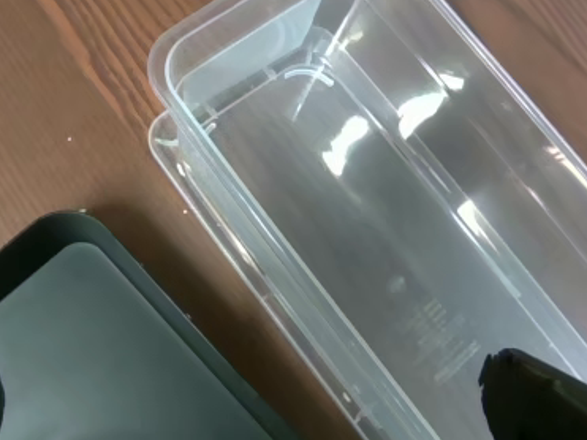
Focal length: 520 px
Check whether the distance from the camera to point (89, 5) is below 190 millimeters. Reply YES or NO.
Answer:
NO
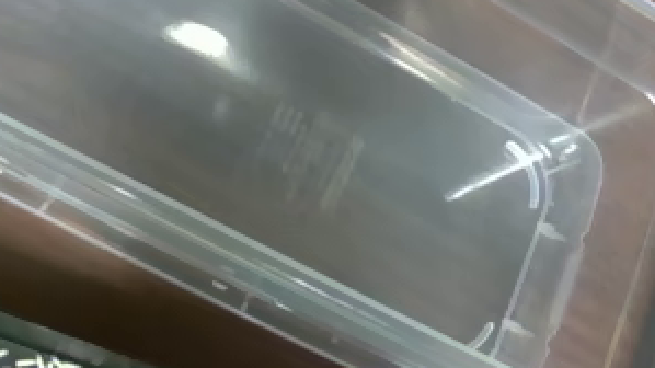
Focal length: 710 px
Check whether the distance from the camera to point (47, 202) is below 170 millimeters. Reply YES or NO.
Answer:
NO
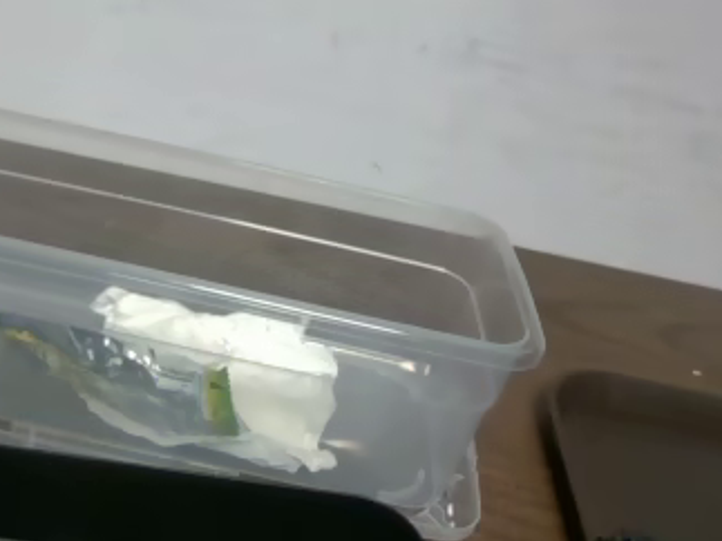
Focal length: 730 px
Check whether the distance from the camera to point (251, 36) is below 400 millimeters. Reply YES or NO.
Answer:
NO
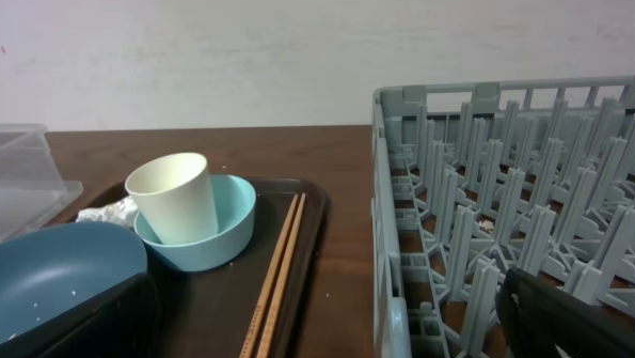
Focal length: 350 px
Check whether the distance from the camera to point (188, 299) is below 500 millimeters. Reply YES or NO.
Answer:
YES
